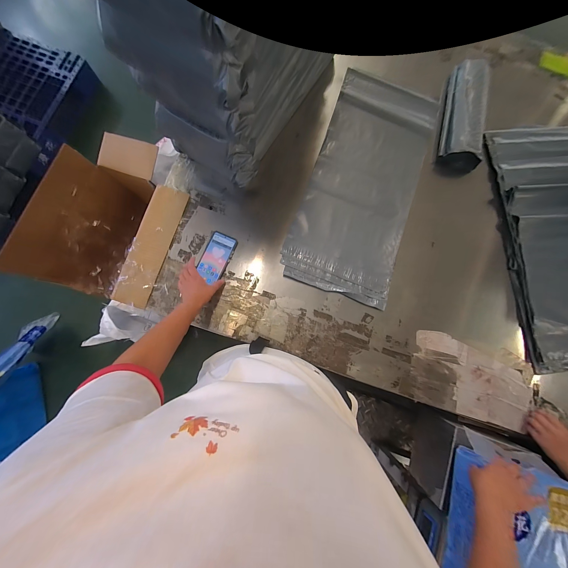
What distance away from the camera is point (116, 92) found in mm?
1832

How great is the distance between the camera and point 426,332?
745mm

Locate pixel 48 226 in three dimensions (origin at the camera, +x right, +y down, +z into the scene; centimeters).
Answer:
(-68.8, -16.9, 70.8)

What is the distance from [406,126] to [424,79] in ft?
0.773

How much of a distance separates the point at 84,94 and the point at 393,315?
2.394m

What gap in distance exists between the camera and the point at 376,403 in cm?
98.0

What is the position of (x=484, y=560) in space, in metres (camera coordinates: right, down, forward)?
(0.321, 0.443, 0.388)

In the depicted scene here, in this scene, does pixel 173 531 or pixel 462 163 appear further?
pixel 462 163

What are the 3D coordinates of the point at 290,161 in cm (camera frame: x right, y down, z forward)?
(3.0, -52.3, 103.9)

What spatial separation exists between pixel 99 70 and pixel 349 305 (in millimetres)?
2436

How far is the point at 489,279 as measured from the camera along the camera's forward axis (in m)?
0.831

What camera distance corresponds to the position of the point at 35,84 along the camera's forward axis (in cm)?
158.5

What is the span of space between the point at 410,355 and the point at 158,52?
896 mm

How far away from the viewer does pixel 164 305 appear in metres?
0.693

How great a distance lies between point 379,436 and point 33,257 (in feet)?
4.397

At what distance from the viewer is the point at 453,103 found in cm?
81.4

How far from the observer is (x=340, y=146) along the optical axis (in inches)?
31.56

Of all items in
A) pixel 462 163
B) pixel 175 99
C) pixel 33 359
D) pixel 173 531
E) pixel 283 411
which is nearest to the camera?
pixel 173 531

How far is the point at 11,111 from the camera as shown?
1.509 meters

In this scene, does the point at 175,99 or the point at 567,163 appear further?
the point at 567,163

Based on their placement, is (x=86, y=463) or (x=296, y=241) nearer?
(x=86, y=463)

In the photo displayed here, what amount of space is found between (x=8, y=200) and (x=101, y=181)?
1.089 metres

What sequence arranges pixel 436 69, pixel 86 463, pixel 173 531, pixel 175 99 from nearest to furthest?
pixel 173 531
pixel 86 463
pixel 175 99
pixel 436 69
